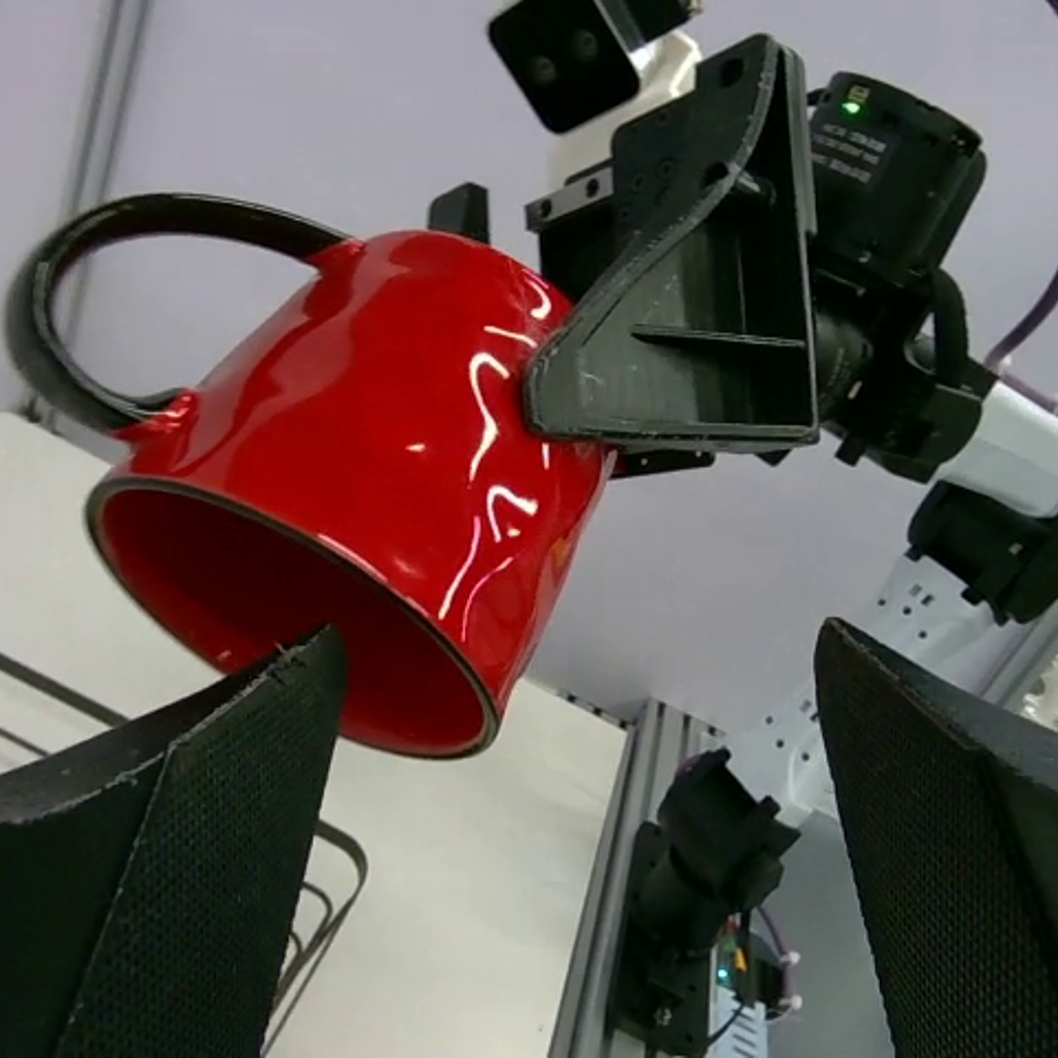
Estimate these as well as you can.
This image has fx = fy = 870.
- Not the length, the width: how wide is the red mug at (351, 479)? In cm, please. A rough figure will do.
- Roughly 11 centimetres
